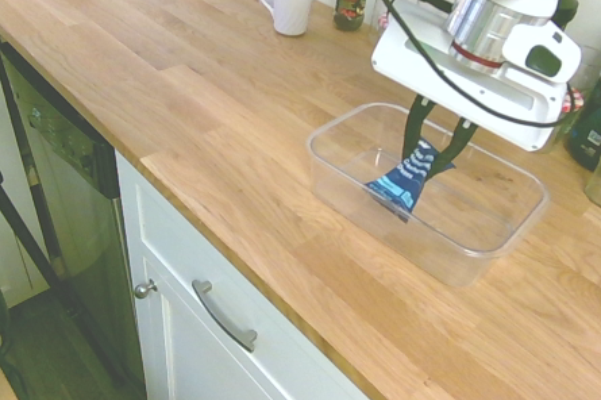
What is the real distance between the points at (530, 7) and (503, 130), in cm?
12.6
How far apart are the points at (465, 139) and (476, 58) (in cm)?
9.7
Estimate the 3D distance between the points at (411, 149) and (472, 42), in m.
0.154
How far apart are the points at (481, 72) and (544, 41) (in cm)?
6.8
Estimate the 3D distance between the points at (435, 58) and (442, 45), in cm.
1.7
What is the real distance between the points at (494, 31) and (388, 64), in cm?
12.5
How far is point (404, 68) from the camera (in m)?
0.561
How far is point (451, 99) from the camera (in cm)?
54.6
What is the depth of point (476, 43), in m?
0.485
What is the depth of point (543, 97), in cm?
49.5
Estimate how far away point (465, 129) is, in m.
0.559
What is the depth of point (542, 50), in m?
0.466
